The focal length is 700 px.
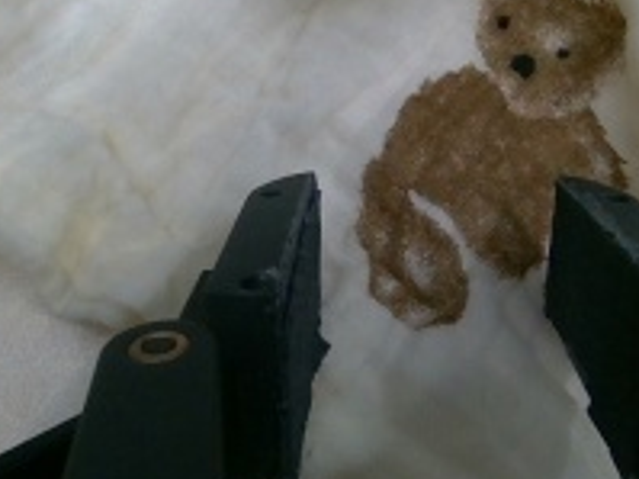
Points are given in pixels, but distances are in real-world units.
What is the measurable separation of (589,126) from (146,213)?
0.078 meters

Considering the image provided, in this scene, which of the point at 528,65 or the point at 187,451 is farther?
the point at 528,65

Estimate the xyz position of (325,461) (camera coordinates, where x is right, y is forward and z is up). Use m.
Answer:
(0.001, 0.095, -0.029)

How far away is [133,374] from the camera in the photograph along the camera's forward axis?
0.065m

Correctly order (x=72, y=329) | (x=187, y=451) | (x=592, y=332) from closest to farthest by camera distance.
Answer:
(x=187, y=451), (x=592, y=332), (x=72, y=329)

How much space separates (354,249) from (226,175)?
25mm

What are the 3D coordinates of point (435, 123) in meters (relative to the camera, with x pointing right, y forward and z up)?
(0.020, 0.120, 0.020)

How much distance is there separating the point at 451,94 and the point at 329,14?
0.028m

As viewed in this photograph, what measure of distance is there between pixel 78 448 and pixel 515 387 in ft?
0.207

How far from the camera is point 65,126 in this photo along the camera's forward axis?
4.76 inches

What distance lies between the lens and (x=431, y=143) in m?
0.119

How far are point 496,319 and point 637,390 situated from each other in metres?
0.033

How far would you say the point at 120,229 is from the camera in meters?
0.117

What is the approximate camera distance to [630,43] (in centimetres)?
11.2

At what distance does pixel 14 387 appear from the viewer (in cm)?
11.0

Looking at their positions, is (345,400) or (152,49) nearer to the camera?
(345,400)

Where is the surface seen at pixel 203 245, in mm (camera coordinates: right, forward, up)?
(-18, 115, -1)

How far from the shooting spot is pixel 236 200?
118 millimetres

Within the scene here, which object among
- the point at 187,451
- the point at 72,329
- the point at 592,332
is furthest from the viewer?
the point at 72,329

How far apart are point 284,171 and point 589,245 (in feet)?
0.181

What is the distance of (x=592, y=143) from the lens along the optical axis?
0.390 feet

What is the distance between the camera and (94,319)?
11.3cm

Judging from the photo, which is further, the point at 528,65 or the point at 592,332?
the point at 528,65
